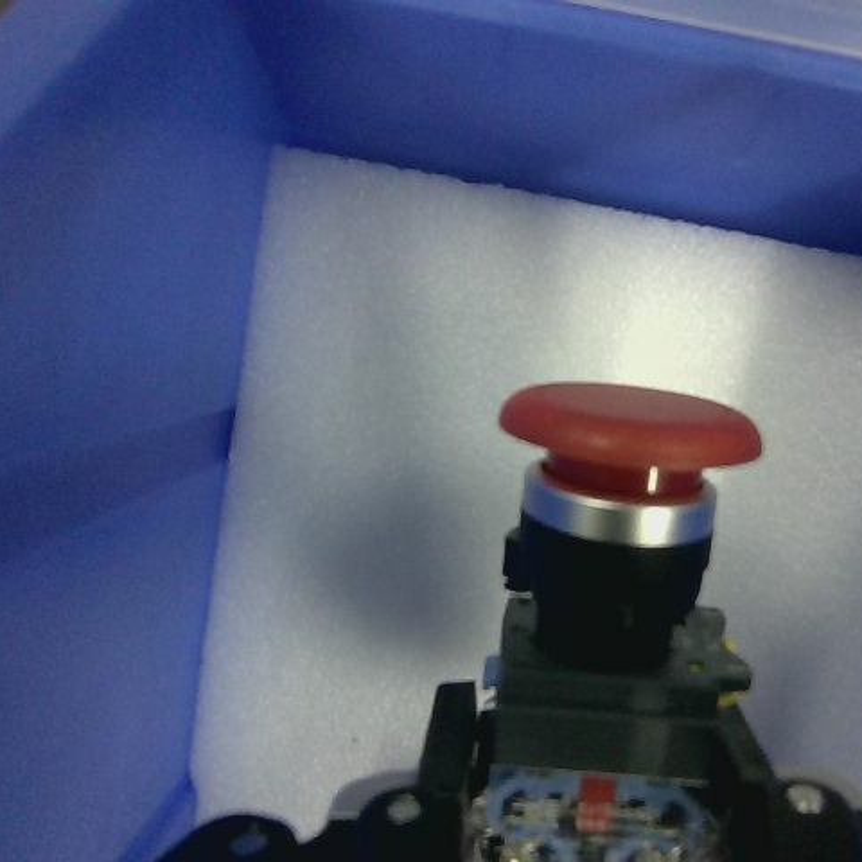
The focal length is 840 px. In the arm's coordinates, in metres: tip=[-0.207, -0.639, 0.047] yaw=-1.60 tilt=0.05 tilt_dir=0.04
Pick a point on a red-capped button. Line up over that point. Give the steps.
Red-capped button: pixel (633, 440)
Going straight down, the gripper lands at: (574, 695)
Error right in the picture ≈ 0.006 m
Error up in the picture ≈ 0.058 m
Picture right, in the arm's axes = (cos(yaw), sin(yaw)) = (cos(-1.60), sin(-1.60)) = (-0.029, -1.000)
Picture up, in the arm's axes = (-sin(yaw), cos(yaw)) = (1.000, -0.029)
Move = error right * picture right + error up * picture up = 0.006 * (-0.029, -1.000) + 0.058 * (1.000, -0.029) = (0.058, -0.008) m
Goal = tip + move = (-0.207, -0.639) + (0.058, -0.008) = (-0.149, -0.647) m
Distance to move = sqrt(0.058^2 + (-0.008)^2) = 0.059 m
Lined up before the move (within 0.02 m)? 0.059 >= 0.02, so no
